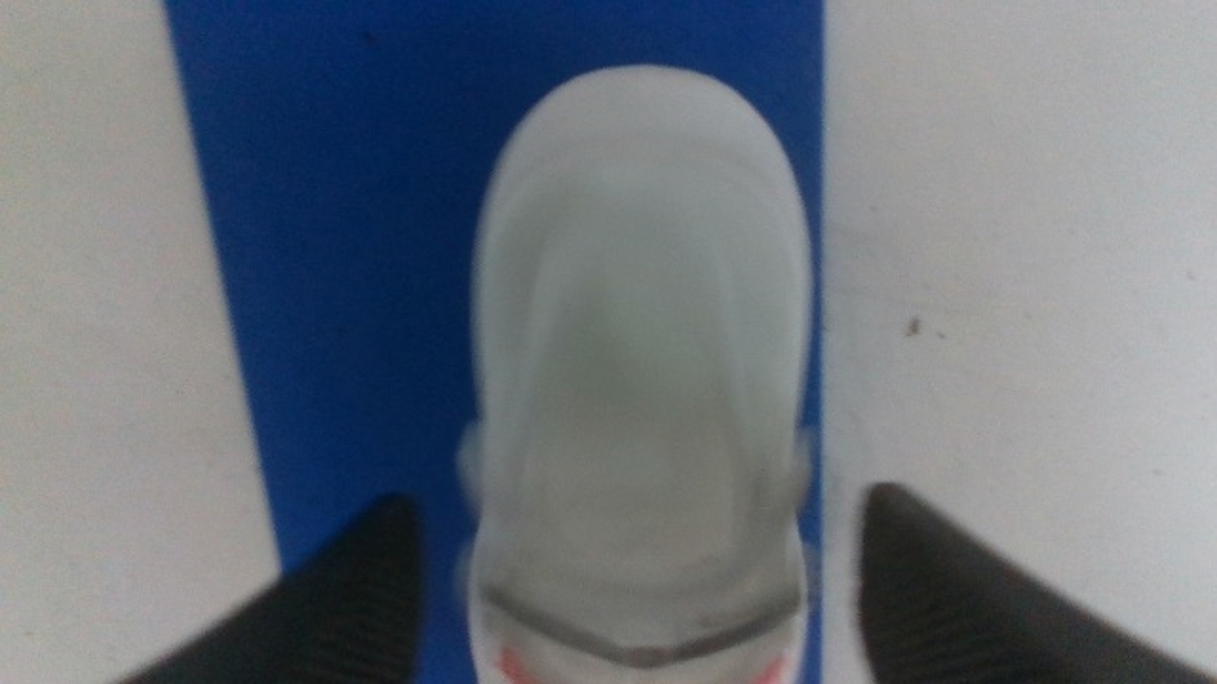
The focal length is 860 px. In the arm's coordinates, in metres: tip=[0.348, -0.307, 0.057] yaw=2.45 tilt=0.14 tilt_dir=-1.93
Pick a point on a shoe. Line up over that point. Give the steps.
Shoe: pixel (636, 455)
Spot straight below the gripper: (645, 495)
Gap right in the picture ≈ -0.002 m
Gap up in the picture ≈ 0.007 m
Picture right, in the arm's axes = (cos(yaw), sin(yaw)) = (cos(2.45), sin(2.45)) = (-0.770, 0.638)
Picture up, in the arm's axes = (-sin(yaw), cos(yaw)) = (-0.638, -0.770)
Move = gap right × picture right + gap up × picture up = -0.002 × (-0.770, 0.638) + 0.007 × (-0.638, -0.770) = (-0.003, -0.007) m
Goal = tip + move = (0.348, -0.307) + (-0.003, -0.007) = (0.345, -0.314) m
Distance to move = √((-0.003)² + (-0.007)²) = 0.008 m
Lined up already (within 0.02 m)? 0.008 < 0.02, so yes
